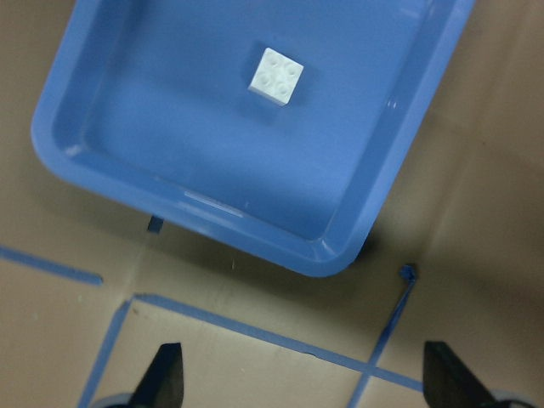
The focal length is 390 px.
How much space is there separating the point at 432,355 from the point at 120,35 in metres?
0.298

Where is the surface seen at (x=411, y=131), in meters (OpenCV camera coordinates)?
(0.111, -0.060, 0.319)

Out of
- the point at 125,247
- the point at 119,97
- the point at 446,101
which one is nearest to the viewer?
the point at 119,97

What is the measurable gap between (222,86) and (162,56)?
5.0 cm

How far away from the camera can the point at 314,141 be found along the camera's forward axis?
13.34 inches

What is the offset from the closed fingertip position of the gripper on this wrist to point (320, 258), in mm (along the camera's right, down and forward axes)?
(26, -13, 168)

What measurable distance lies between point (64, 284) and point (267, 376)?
0.197 m

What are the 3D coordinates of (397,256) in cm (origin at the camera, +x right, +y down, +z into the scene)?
(11.6, 4.8, 37.0)

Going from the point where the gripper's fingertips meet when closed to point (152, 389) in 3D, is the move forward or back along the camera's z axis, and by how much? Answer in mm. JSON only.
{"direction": "back", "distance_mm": 47}

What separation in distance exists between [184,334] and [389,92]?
27.8cm

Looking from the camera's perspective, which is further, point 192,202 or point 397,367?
point 397,367

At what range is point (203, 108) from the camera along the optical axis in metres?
0.320

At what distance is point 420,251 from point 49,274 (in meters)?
0.326

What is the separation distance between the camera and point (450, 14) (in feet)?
1.028

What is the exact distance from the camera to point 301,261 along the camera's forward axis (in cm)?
32.2

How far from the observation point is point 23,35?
291 mm

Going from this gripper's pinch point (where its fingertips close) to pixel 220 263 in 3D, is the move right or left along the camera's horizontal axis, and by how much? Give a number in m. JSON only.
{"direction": "left", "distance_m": 0.059}

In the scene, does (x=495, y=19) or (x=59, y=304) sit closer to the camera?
(x=59, y=304)

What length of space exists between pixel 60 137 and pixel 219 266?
0.160 metres

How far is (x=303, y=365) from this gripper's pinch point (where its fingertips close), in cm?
23.3

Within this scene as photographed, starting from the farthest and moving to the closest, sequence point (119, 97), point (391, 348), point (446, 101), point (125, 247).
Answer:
1. point (391, 348)
2. point (446, 101)
3. point (125, 247)
4. point (119, 97)

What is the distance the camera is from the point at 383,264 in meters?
0.369

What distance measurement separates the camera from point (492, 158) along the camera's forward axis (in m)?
0.370

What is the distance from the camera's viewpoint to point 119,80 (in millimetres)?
306

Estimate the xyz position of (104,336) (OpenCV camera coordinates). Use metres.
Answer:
(-0.146, 0.112, 0.338)

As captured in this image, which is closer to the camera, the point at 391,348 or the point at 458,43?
the point at 458,43

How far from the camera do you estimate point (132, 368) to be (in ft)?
1.137
